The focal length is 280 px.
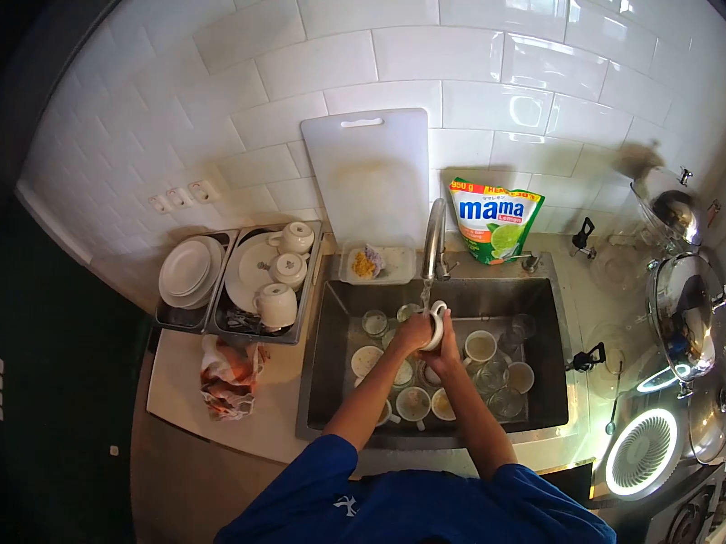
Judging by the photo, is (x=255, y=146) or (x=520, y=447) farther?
(x=255, y=146)

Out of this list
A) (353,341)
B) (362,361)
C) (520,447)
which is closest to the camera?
(520,447)

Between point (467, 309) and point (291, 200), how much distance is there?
0.68 meters

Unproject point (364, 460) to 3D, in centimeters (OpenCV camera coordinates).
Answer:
(-0.6, 36.0, 44.6)

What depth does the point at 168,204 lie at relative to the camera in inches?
26.57

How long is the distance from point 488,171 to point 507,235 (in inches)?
5.56

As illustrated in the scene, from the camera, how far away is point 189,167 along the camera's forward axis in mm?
562

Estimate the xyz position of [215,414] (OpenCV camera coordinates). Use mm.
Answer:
(-364, 335, 539)

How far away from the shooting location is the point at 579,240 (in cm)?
53.7

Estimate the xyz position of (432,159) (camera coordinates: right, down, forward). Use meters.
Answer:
(0.131, -0.221, 0.501)

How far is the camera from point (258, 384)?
1.873 feet

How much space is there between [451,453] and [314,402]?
31.0 centimetres

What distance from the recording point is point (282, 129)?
0.48 m

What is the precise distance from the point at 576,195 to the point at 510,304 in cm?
38.6

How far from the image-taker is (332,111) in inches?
17.27

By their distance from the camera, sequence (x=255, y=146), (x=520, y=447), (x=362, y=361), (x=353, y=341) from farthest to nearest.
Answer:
(x=353, y=341), (x=362, y=361), (x=255, y=146), (x=520, y=447)

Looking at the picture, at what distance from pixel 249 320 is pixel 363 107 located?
20.77 inches

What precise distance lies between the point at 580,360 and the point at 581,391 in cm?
10.5

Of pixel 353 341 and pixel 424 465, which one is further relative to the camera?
pixel 353 341

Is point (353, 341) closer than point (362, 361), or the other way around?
point (362, 361)

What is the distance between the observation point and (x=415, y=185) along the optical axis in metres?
0.55

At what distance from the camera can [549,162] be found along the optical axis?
0.45 meters

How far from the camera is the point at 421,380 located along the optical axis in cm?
71.7
